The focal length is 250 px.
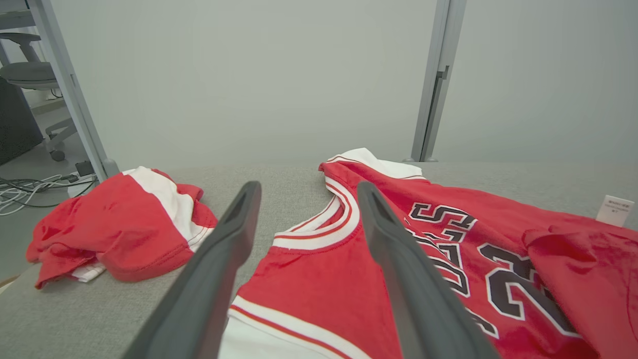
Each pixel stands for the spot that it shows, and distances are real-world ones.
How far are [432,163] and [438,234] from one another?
214 millimetres

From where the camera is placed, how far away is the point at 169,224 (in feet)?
0.902

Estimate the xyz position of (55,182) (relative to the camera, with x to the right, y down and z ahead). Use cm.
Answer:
(-121.1, 1.3, 108.7)

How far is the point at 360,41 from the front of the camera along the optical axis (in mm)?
611

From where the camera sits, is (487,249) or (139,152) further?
(139,152)

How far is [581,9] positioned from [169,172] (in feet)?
3.278

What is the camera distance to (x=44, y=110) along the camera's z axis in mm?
1819

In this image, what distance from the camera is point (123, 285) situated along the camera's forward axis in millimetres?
234

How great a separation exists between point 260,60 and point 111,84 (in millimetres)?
435

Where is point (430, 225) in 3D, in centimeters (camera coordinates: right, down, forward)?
(12.6, 5.2, 28.6)

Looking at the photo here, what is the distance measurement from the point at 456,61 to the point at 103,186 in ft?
2.572

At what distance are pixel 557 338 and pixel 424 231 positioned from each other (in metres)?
0.133

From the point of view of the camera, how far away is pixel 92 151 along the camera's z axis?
79.6 cm

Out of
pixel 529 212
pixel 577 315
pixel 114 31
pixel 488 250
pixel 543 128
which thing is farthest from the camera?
pixel 543 128

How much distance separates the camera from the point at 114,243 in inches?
8.82

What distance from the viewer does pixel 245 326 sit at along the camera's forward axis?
7.64 inches

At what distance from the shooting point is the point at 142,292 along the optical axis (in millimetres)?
227

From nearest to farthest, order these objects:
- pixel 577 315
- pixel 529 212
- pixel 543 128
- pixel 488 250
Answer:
1. pixel 577 315
2. pixel 488 250
3. pixel 529 212
4. pixel 543 128

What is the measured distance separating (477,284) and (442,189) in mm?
133

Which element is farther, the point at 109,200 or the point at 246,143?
the point at 246,143

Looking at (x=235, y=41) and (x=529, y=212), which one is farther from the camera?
(x=235, y=41)

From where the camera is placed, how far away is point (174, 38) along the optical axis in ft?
2.011

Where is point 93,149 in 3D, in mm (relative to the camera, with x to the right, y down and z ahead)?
(-746, -98, 794)
